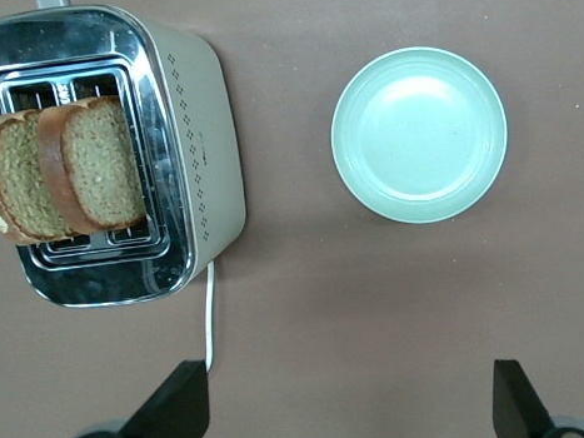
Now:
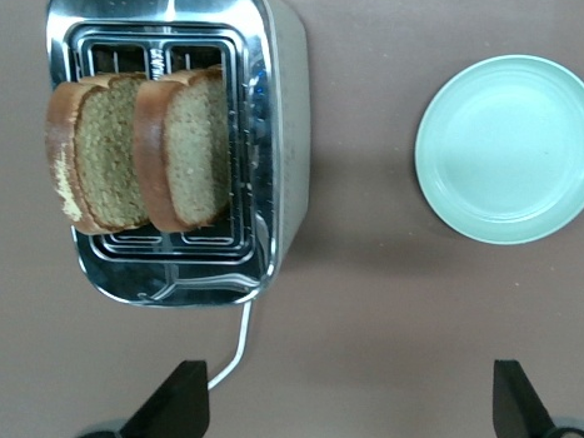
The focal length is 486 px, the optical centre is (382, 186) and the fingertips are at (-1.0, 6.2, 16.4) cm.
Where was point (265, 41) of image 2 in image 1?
[150, 63]
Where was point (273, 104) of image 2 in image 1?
[164, 114]
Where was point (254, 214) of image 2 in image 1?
[165, 212]
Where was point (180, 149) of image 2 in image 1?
[85, 161]
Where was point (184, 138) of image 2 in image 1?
[89, 151]
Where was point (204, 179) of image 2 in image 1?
[118, 187]
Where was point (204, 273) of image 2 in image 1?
[131, 270]
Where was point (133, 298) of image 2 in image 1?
[74, 301]
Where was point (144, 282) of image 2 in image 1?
[81, 285]
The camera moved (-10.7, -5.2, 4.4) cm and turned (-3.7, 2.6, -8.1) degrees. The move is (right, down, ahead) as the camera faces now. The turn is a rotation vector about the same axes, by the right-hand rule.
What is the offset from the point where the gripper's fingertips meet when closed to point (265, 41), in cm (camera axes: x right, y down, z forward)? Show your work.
Match in image 1: (150, 63)
Lens distortion: small
With the camera's turn undone = (150, 63) rotated by (3.7, -2.6, 8.1) degrees = (140, -9)
Parallax in x = 140 − 265 = -125 px
Pixels from centre = 140 − 382 = -242 px
Depth = (focal length × move right − pixels from centre × move ahead) ÷ parallax = (486 × (-10.7) − (-242) × 4.4) ÷ (-125) = (-5200.2 − (-1064.8)) ÷ (-125) = -4135.4 ÷ (-125) = 33.1 cm
Right of the camera = (x − centre x) × depth ÷ focal length = (265 − 382) × 33.1 ÷ 486 = -8.0 cm
Down from the camera = (y − centre y) × depth ÷ focal length = (41 − 186) × 33.1 ÷ 486 = -9.9 cm
Offset = (right, down, depth) − fingertips = (-8.0, -9.9, 33.1) − (-1.0, 6.2, 16.4) = (-7.0, -16.1, 16.7) cm
If I closed now, would that point be between the fingertips? no
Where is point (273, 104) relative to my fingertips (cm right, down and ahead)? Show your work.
Match in image 1: (164, 114)
Lens distortion: small
With the camera's turn undone = (164, 114) rotated by (3.7, -2.6, 8.1) degrees = (149, 47)
Parallax in x = 149 − 273 = -124 px
Pixels from centre = 149 − 382 = -233 px
Depth = (focal length × move right − pixels from centre × move ahead) ÷ parallax = (486 × (-10.7) − (-233) × 4.4) ÷ (-124) = (-5200.2 − (-1025.2)) ÷ (-124) = -4175 ÷ (-124) = 33.7 cm
Right of the camera = (x − centre x) × depth ÷ focal length = (273 − 382) × 33.7 ÷ 486 = -7.6 cm
Down from the camera = (y − centre y) × depth ÷ focal length = (104 − 186) × 33.7 ÷ 486 = -5.7 cm
Offset = (right, down, depth) − fingertips = (-7.6, -5.7, 33.7) − (-1.0, 6.2, 16.4) = (-6.6, -11.9, 17.3) cm
If I closed now, would that point be between the fingertips? no
